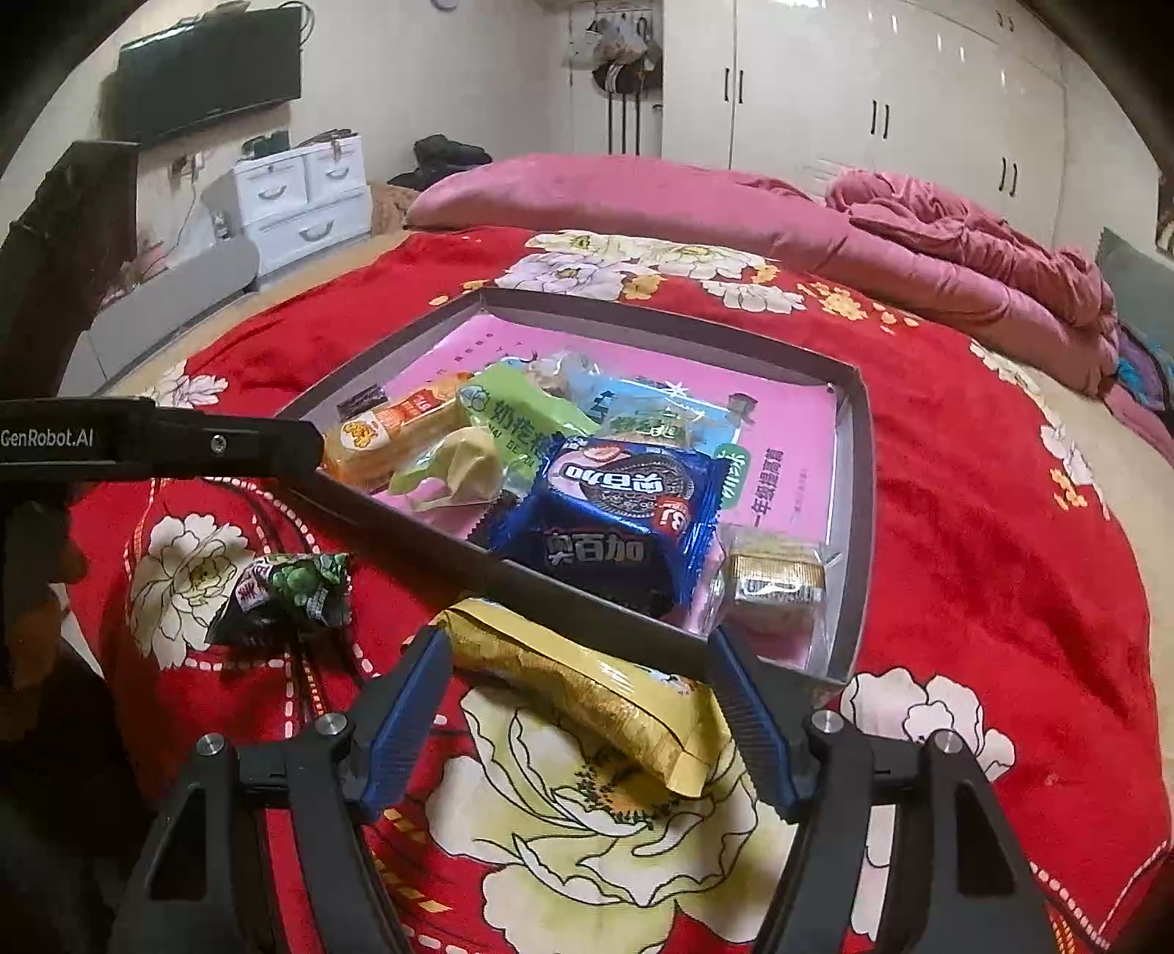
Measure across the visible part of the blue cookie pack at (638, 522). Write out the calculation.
Physical size ≈ 6.2 cm
Edges: (532, 487), (710, 546)
Size in the image = √((710 - 532)² + (546 - 487)²) = 188 px
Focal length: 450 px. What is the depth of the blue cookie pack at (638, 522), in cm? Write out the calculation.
Distance = focal length × physical size / size in the image = 450 × 6.2 / 188 = 14.8 cm
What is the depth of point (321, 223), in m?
1.114
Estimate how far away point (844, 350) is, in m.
0.297
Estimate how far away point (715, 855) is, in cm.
9.8
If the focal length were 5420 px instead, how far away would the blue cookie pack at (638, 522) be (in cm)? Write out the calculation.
Distance = focal length × physical size / size in the image = 5420 × 6.2 / 188 = 178.7 cm
